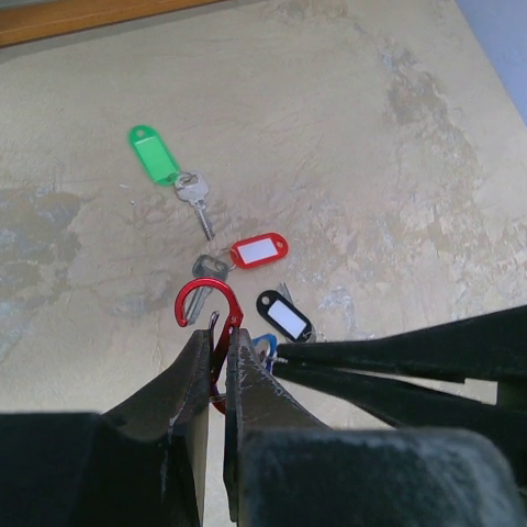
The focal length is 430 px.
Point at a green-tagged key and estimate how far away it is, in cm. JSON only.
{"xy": [160, 167], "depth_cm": 30.2}
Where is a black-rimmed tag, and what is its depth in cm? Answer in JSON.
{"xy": [276, 310], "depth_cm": 31.3}
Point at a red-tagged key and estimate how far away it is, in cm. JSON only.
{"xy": [256, 251], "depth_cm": 31.4}
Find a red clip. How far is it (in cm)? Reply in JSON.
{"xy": [216, 357], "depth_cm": 11.6}
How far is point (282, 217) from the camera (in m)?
0.336
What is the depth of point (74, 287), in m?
0.267
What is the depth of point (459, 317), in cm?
38.5
